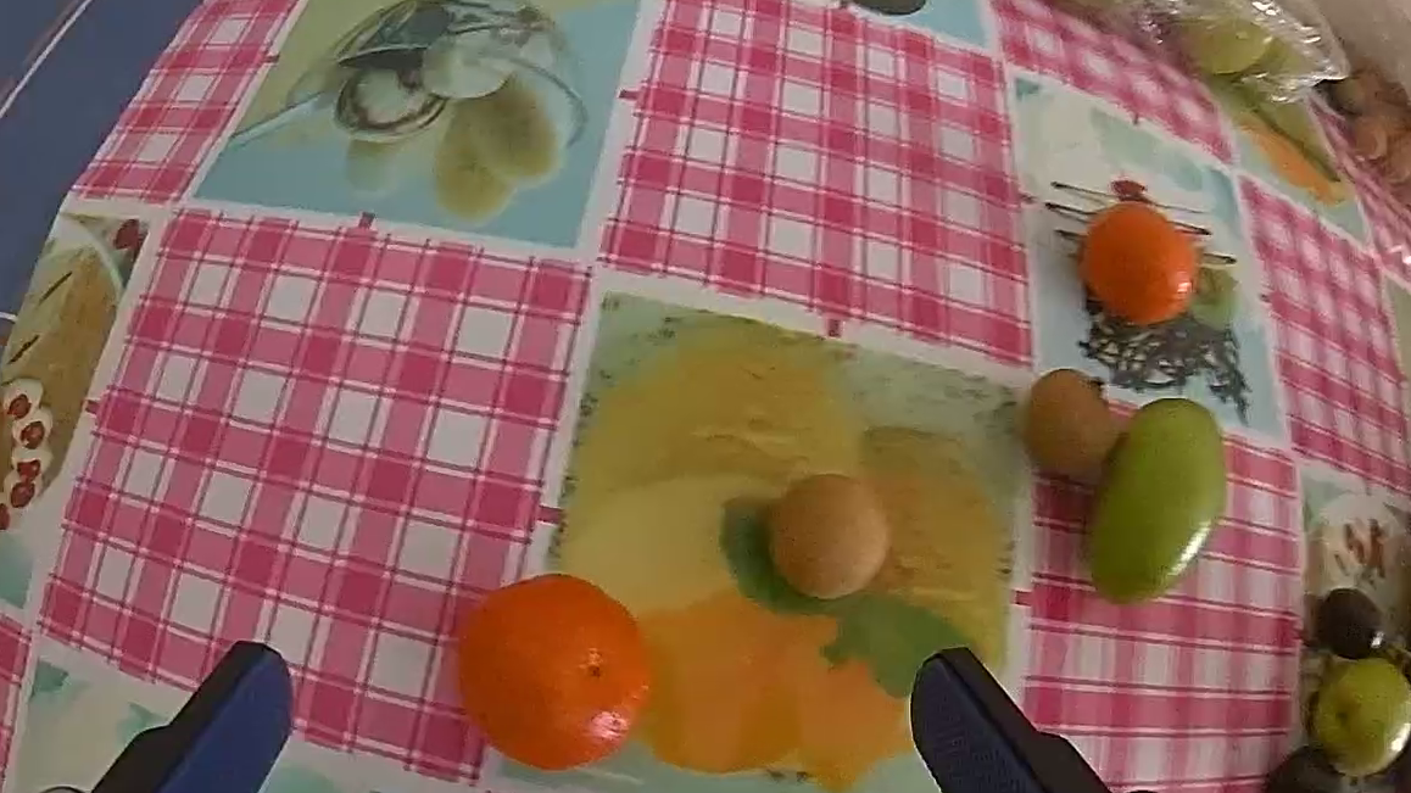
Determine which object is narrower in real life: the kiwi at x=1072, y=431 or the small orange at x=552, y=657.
the kiwi

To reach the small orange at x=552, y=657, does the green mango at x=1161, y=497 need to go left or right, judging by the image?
left

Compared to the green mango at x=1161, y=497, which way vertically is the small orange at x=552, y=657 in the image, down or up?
down

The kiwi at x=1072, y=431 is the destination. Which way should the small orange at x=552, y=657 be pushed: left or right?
right

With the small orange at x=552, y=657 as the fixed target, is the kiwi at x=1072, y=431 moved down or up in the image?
down

